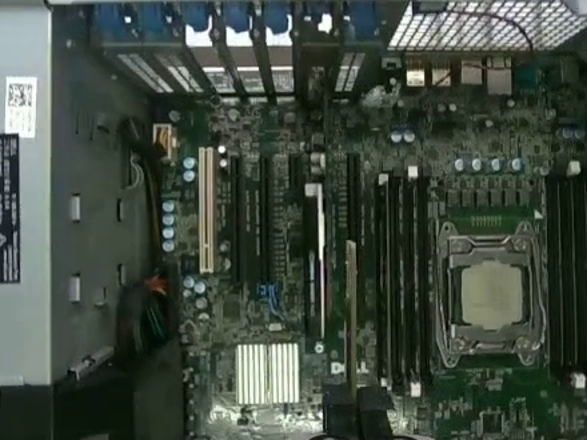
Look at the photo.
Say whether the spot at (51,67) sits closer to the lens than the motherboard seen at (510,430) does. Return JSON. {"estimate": true}
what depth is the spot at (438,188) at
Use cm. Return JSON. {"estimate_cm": 37.4}
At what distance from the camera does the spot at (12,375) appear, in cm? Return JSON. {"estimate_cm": 23.1}
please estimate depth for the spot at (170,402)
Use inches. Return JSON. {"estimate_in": 12.7}
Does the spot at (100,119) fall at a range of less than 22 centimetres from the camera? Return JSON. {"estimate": false}
